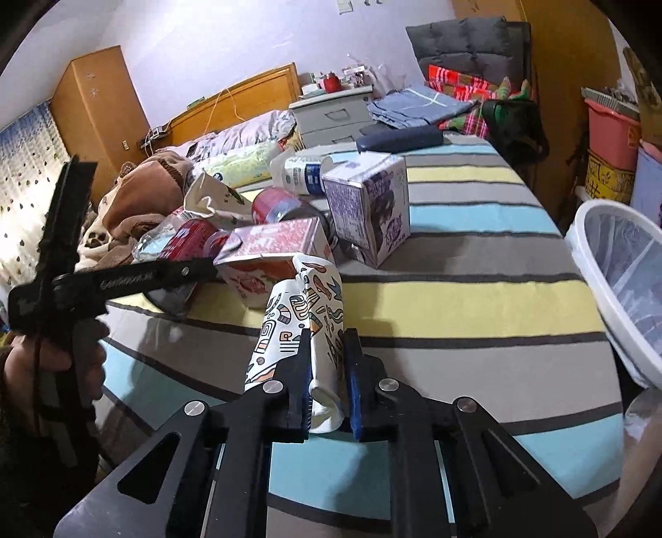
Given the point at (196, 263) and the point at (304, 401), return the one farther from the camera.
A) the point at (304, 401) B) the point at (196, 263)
B
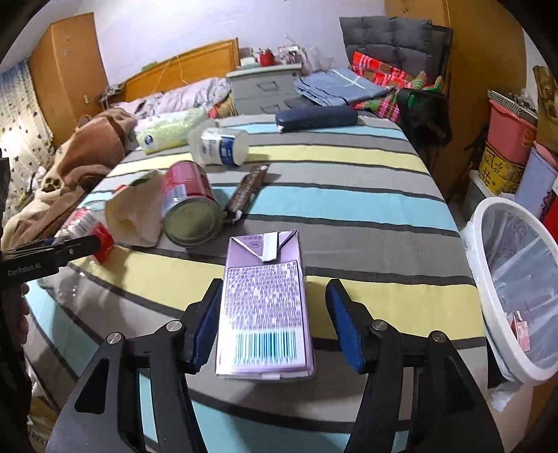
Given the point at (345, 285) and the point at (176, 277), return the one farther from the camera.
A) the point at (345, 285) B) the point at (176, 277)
B
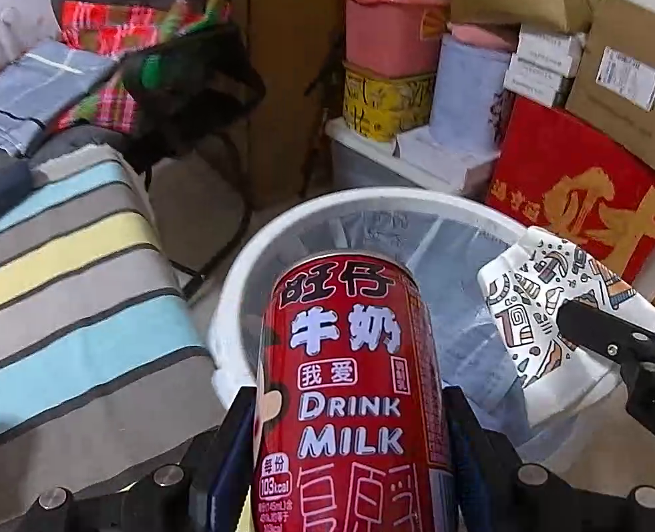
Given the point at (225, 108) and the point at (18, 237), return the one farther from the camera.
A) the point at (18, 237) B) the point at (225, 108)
B
